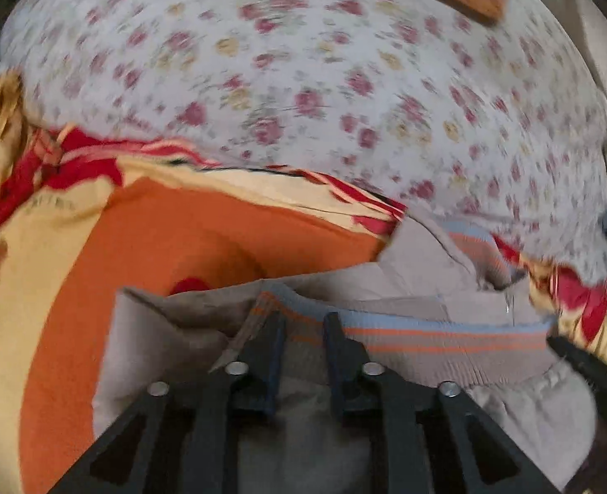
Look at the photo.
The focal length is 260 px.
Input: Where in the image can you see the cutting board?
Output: I can't spot any cutting board.
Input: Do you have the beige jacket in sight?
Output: Yes.
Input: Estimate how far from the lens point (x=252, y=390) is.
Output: That's 69 millimetres.
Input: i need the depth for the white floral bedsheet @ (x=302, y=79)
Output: Roughly 213 millimetres from the viewpoint.
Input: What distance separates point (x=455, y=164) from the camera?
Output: I'd say 254 millimetres.
